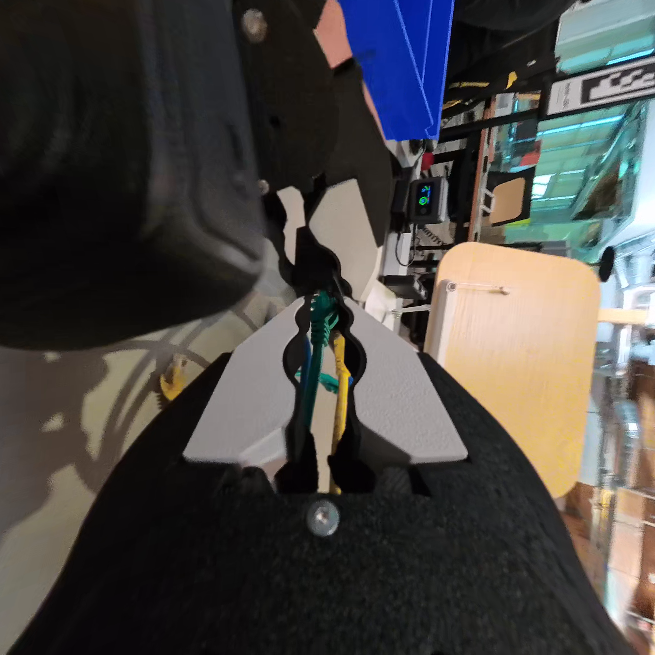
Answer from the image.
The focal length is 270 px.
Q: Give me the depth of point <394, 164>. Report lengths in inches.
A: 20.0 inches
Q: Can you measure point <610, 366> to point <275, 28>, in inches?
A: 235.0 inches
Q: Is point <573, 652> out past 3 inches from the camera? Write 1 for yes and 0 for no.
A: 0
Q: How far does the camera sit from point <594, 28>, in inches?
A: 158.4 inches
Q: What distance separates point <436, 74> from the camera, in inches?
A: 13.1 inches
